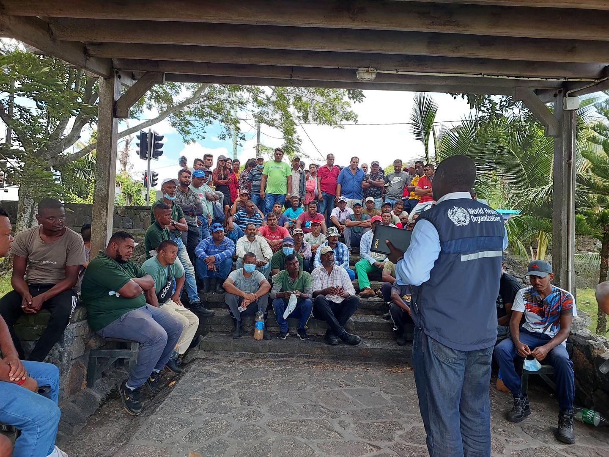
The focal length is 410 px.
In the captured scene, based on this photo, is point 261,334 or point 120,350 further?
point 261,334

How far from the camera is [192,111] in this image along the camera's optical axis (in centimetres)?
1397

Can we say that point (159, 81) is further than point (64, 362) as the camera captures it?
Yes

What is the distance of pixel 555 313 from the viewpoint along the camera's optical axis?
4281 mm

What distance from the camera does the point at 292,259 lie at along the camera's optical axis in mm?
6176

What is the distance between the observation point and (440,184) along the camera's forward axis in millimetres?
2664

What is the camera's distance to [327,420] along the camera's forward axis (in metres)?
3.83

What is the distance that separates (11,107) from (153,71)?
2.53 m

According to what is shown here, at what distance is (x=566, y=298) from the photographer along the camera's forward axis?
4.27 metres

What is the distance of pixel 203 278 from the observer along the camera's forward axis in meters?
6.86

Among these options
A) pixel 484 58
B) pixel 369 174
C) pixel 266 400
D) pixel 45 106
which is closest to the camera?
pixel 266 400

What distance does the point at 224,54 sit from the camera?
5.05 metres

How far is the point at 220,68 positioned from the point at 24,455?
4778mm

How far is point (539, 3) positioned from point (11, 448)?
479 centimetres

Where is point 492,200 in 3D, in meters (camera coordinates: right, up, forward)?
(4.29, 0.64, 9.35)

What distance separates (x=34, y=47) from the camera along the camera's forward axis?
439 cm

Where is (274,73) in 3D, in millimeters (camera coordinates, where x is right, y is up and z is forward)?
(-408, 2090, 5535)

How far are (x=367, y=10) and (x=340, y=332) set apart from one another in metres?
4.07

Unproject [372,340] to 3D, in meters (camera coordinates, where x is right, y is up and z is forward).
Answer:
(1.01, -1.66, 6.11)

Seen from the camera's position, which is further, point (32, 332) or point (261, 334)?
point (261, 334)

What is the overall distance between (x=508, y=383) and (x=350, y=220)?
4.92m

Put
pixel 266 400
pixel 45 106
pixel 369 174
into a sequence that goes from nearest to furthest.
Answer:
pixel 266 400
pixel 45 106
pixel 369 174

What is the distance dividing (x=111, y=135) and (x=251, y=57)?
2.14m
